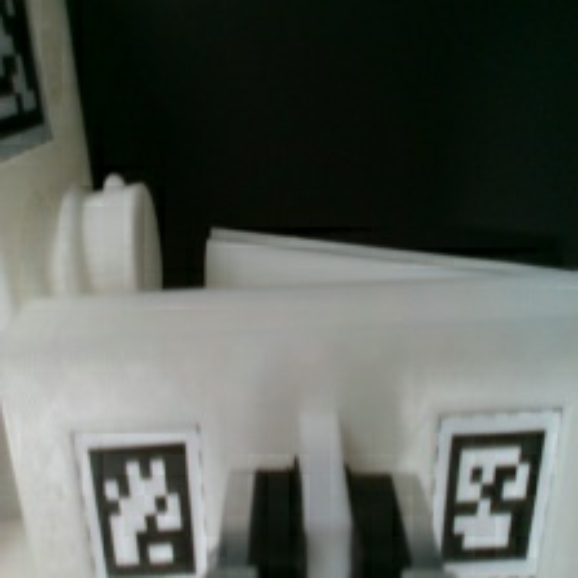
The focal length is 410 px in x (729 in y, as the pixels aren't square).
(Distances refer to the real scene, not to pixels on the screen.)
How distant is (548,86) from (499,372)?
58 mm

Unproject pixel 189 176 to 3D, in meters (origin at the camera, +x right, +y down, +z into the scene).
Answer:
(-0.033, -0.019, 0.129)

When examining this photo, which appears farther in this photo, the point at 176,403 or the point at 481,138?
the point at 481,138

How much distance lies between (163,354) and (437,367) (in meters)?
0.07

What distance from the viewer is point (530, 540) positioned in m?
0.11

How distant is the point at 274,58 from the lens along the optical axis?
0.403 ft

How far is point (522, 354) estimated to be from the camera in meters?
0.10

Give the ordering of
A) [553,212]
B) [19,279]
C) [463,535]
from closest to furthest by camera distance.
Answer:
[19,279]
[463,535]
[553,212]

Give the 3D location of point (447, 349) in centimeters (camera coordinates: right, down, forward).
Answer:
(3.8, 0.9, 10.1)

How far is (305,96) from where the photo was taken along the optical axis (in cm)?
12.5

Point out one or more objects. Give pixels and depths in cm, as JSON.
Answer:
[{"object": "cabinet", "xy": [285, 349], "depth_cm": 10.1}]

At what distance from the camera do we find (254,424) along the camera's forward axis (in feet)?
0.34

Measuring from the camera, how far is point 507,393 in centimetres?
10.4

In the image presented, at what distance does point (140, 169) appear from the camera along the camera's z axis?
128 millimetres

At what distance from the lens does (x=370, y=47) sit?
123 mm

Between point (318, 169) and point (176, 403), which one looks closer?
point (176, 403)

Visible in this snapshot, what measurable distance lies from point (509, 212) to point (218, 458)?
3.99 inches
